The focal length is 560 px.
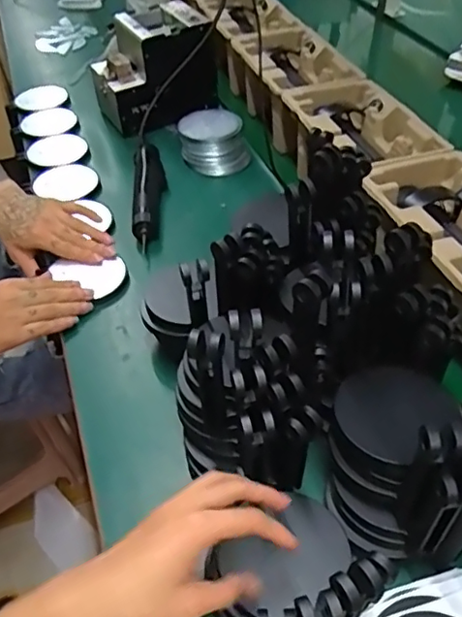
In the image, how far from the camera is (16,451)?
4.407ft

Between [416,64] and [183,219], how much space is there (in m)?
0.958

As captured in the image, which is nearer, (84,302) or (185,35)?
(84,302)

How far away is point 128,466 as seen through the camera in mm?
534

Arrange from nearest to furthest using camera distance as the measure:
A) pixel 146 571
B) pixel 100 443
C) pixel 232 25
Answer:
pixel 146 571, pixel 100 443, pixel 232 25

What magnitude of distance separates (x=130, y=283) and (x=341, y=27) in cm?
130.7

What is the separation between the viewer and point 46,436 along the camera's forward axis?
1.195m

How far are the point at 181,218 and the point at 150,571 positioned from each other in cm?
53.7

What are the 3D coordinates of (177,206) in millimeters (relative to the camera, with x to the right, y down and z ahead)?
(-76, -145, 809)

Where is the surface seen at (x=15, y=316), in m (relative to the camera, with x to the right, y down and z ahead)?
(-0.234, 0.009, 0.604)

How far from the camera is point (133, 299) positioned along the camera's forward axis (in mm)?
679

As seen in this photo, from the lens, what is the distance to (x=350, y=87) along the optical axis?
2.748 feet

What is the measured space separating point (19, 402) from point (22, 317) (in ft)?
0.999

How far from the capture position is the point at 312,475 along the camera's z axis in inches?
19.13

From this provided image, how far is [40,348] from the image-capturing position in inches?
33.77

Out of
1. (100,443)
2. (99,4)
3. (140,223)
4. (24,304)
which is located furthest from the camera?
(99,4)

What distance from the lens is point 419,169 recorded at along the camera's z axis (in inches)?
27.40

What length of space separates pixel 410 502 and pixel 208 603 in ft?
0.543

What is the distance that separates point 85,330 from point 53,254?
5.00 inches

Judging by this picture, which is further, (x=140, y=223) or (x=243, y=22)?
(x=243, y=22)

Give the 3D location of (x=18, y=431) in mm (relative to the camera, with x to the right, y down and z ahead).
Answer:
(-516, 298, 1341)

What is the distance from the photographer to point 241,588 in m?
0.358
